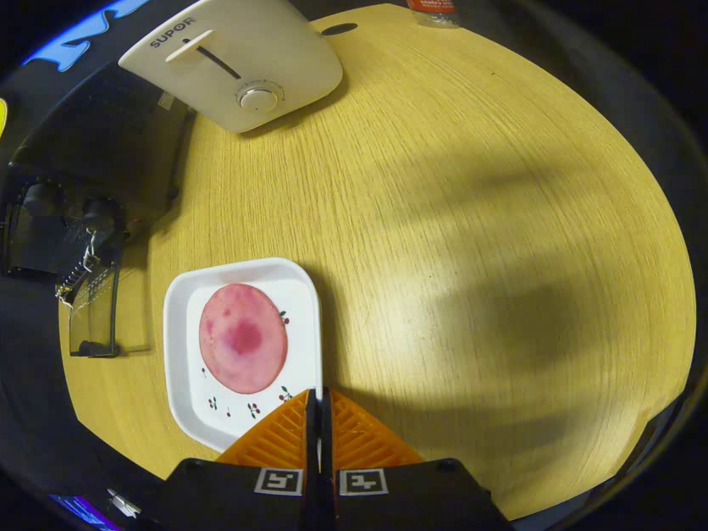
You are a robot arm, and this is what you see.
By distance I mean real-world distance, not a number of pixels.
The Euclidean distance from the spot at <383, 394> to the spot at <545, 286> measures 0.103 meters.
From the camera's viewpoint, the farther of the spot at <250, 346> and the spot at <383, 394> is the spot at <250, 346>.
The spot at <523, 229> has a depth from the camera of 0.123 meters.
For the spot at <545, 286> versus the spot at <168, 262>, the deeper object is the spot at <168, 262>.
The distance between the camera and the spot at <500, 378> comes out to 0.106 meters.
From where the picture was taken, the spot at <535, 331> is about 0.107 meters away.
